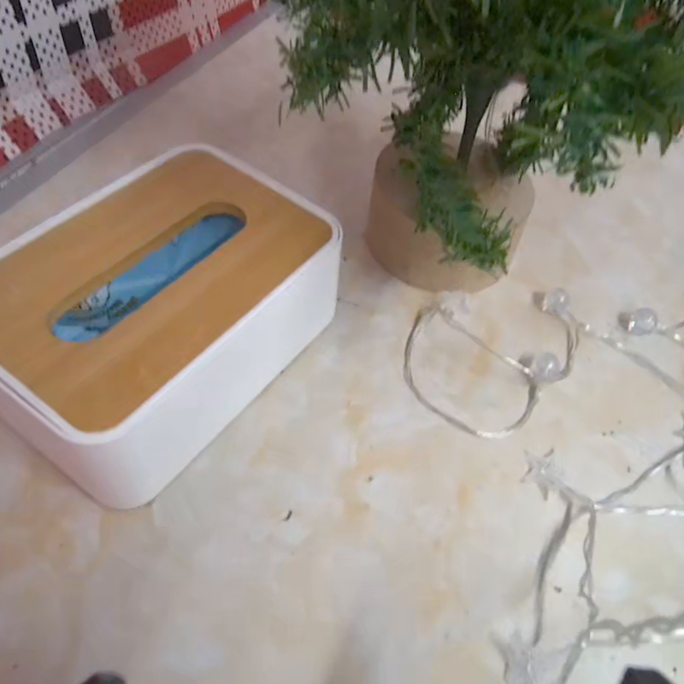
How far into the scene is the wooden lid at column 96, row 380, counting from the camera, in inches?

9.8 inches.

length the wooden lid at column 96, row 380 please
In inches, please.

6.5 inches.

